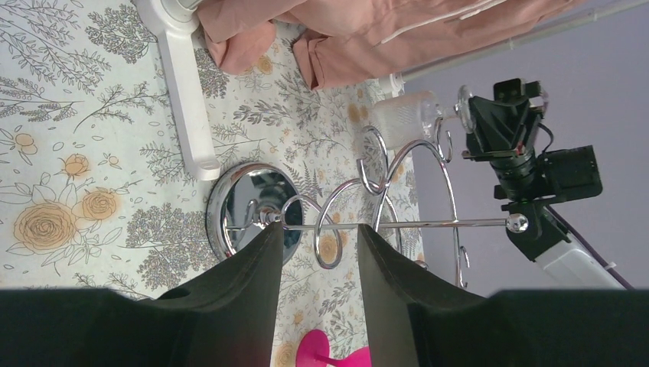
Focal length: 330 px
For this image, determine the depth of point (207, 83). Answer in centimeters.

Around 39.5 cm

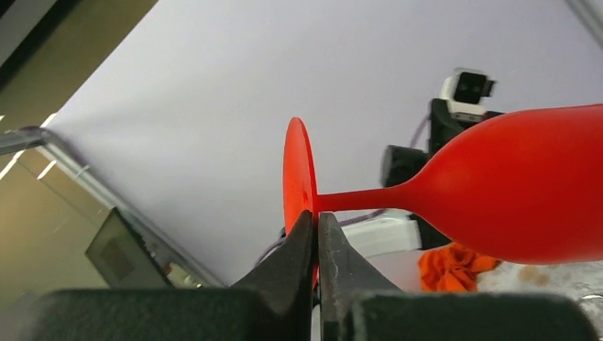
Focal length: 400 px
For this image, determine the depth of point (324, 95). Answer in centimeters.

Around 87.4 cm

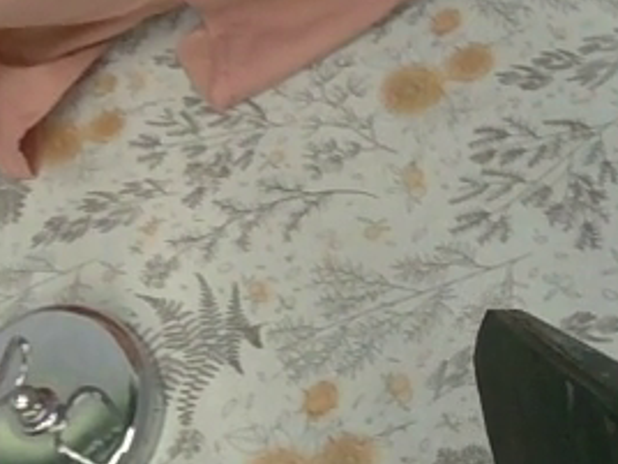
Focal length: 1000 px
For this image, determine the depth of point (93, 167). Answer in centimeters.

Around 70.3 cm

